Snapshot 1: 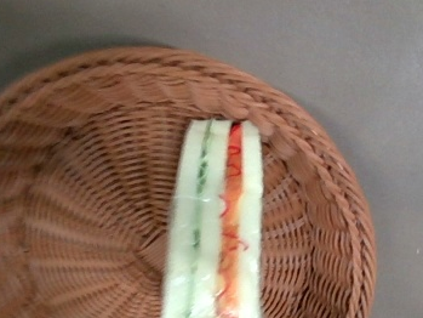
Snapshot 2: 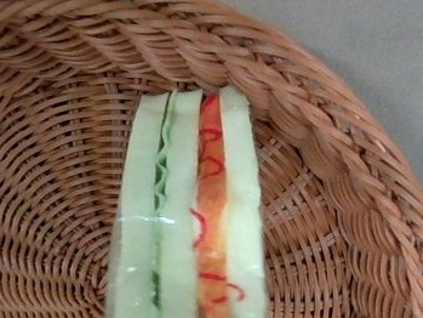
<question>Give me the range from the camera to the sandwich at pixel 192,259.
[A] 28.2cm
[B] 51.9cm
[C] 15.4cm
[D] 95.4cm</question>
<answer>[C] 15.4cm</answer>
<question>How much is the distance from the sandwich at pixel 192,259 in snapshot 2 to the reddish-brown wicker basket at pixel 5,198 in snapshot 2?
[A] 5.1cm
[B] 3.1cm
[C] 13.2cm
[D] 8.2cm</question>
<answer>[C] 13.2cm</answer>
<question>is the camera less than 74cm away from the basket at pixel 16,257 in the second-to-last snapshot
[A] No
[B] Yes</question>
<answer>[B] Yes</answer>
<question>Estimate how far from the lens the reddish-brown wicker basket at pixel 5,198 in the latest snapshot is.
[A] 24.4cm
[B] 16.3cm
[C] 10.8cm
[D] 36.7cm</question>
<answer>[A] 24.4cm</answer>
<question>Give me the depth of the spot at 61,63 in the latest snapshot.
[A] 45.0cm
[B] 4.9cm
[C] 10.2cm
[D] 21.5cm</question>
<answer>[D] 21.5cm</answer>
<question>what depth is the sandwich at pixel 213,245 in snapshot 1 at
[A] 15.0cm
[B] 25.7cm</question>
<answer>[B] 25.7cm</answer>
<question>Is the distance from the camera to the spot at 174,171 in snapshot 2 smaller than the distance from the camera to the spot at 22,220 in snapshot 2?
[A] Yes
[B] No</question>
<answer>[A] Yes</answer>
